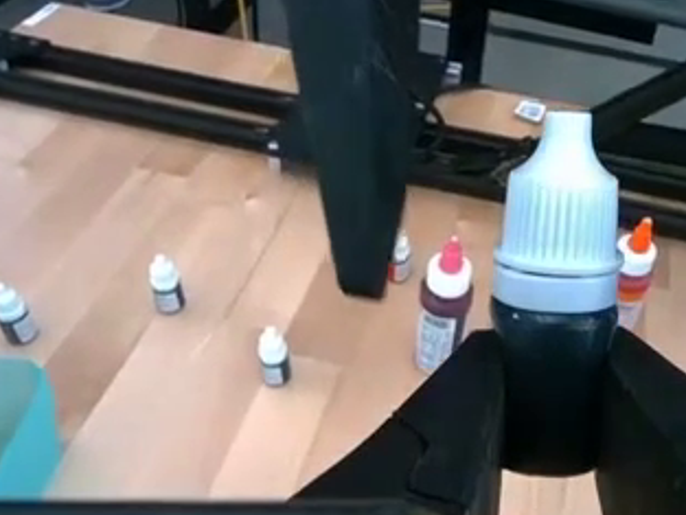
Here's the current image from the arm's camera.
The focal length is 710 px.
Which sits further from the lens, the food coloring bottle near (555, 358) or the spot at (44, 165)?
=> the spot at (44, 165)
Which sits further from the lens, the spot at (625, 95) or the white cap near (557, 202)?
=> the spot at (625, 95)
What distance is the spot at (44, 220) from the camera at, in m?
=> 0.620 m
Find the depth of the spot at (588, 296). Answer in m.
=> 0.094 m
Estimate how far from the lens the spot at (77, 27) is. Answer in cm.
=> 82.5 cm
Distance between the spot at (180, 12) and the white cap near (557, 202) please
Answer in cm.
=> 231.8 cm
